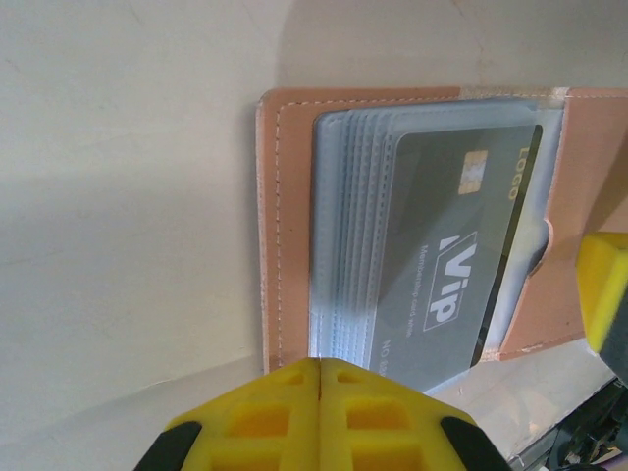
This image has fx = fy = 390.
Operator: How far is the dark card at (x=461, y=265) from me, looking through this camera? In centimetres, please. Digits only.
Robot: 10.6
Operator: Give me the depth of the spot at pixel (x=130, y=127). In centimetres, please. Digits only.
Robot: 6.6
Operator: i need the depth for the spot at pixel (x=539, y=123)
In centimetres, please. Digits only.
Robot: 10.2
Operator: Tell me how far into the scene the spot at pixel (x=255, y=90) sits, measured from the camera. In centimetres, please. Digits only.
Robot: 7.5
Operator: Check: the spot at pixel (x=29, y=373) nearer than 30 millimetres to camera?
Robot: nope
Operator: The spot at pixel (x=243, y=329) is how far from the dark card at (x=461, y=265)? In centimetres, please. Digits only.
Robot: 6.1
